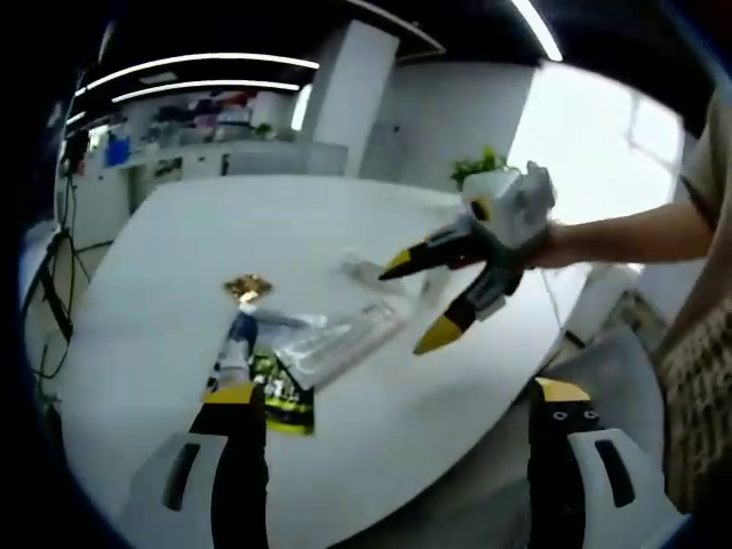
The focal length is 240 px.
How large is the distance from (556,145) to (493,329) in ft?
7.68

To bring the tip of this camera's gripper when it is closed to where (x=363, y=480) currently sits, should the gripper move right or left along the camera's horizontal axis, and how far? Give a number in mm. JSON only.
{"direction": "left", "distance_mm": 20}

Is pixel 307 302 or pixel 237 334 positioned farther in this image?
pixel 307 302

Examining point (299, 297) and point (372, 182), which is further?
point (372, 182)

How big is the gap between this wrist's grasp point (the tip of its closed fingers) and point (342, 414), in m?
0.12

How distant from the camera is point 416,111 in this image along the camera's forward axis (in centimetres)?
263.3

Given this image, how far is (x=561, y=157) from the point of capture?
64.81 inches

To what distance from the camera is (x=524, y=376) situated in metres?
0.30

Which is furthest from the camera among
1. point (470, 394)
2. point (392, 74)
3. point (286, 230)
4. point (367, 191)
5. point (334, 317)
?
point (392, 74)

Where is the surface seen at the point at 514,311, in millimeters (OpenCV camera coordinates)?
(259, 62, 458)

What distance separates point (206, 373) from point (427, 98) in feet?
11.23

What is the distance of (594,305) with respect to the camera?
1622 mm

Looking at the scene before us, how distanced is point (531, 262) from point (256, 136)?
14.157 feet

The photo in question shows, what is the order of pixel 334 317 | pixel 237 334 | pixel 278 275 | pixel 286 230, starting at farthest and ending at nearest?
pixel 286 230, pixel 278 275, pixel 334 317, pixel 237 334

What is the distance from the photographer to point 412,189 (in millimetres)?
1381

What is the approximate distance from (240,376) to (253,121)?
5.31 metres

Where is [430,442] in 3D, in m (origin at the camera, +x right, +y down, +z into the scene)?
(0.040, 0.157, 0.199)

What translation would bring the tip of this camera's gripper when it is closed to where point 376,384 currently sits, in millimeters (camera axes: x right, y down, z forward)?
(-11, 60, 121)

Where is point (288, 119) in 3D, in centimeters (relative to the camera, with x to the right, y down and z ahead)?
(-214.2, -343.7, 398.0)

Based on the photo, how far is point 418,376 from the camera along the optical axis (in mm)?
268

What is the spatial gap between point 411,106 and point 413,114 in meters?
0.15

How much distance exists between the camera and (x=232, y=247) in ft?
1.26

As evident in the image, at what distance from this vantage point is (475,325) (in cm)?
38.5

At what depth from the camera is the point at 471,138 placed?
7.408 ft

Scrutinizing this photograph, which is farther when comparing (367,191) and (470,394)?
(367,191)

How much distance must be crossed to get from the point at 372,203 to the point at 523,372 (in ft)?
2.43

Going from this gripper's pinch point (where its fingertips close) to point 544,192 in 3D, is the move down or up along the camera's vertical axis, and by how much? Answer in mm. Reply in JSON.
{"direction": "up", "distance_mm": 121}
